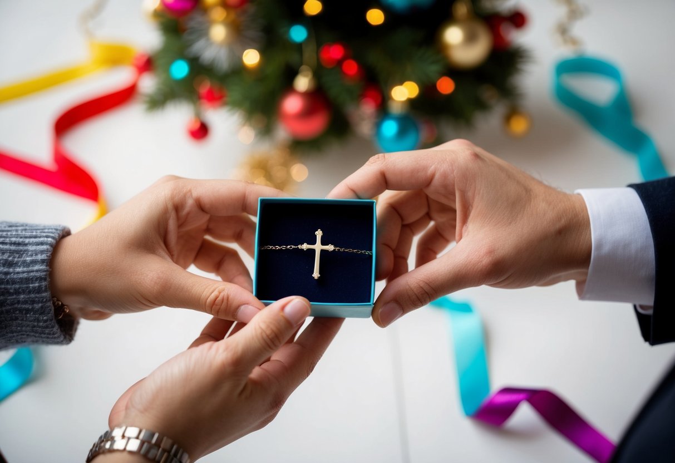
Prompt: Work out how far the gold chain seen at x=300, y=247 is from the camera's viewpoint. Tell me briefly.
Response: Maybe 45.1 cm.

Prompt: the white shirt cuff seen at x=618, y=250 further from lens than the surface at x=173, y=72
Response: No

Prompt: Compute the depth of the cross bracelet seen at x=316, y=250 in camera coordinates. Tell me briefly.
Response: 44.7 cm or so.

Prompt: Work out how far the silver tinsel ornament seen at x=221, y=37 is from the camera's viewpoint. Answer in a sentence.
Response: It's roughly 60.4 cm from the lens.

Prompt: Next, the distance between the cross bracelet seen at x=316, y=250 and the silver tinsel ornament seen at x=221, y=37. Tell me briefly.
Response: approx 23.9 cm

